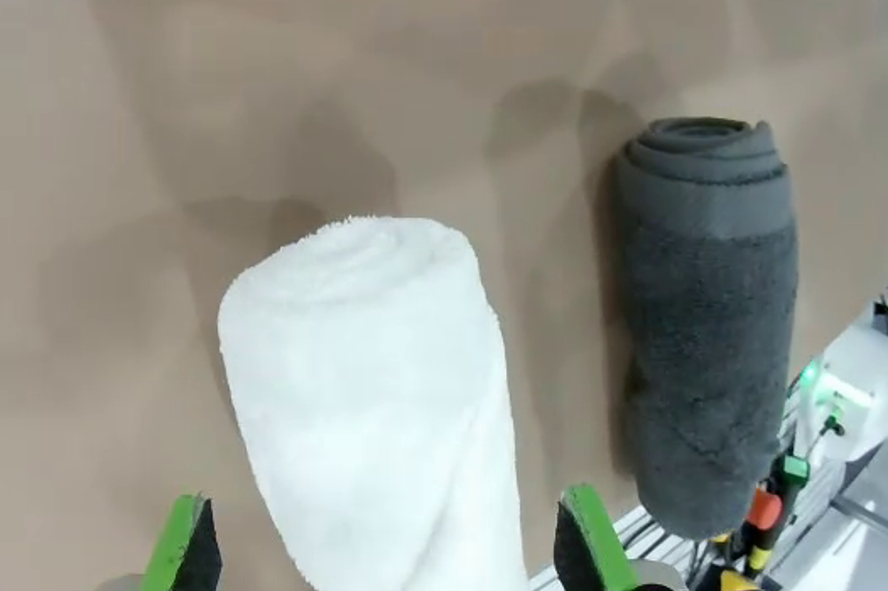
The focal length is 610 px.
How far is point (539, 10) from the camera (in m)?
0.219
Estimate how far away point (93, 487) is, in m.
0.205
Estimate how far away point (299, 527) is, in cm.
18.5
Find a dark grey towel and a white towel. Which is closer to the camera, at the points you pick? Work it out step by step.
Dark grey towel: pixel (706, 343), depth ≈ 22.6 cm
White towel: pixel (365, 401), depth ≈ 16.6 cm
Comparison: 16.6 < 22.6
Answer: white towel
